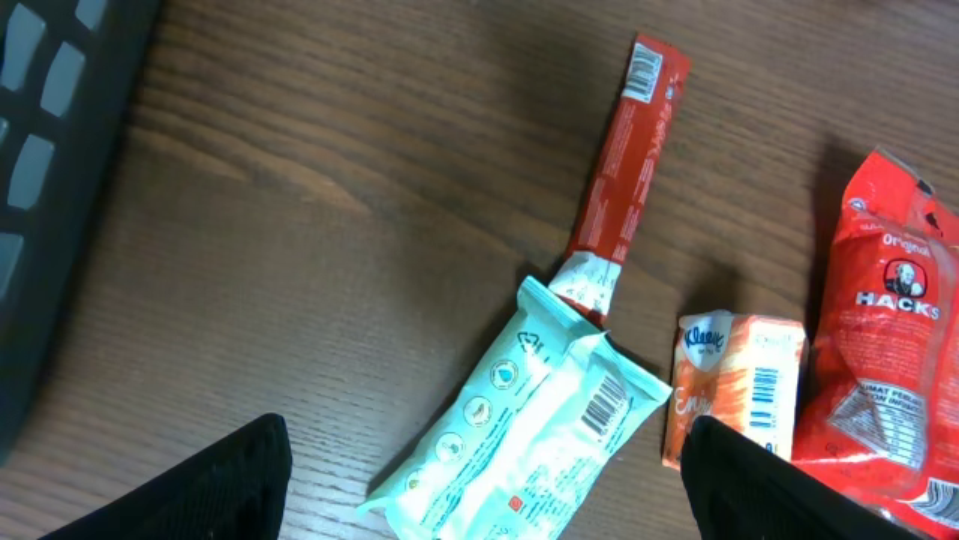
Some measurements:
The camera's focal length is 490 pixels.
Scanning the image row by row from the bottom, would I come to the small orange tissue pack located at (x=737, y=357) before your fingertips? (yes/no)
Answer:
no
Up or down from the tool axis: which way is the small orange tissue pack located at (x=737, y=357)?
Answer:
down
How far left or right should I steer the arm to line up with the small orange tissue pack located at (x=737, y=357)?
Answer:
10.3 cm to the right
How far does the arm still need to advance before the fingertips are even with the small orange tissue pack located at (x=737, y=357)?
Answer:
8.9 cm
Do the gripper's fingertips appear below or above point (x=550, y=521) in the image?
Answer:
above
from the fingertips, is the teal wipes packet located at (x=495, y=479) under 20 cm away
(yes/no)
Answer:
yes
